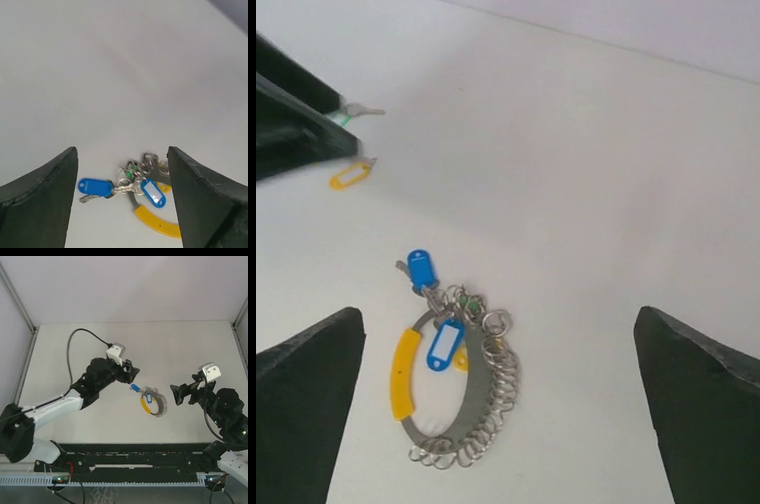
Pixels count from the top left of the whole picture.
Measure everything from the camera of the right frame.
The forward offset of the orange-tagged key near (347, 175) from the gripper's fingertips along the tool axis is 337 millimeters.
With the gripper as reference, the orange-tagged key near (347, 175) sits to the left.
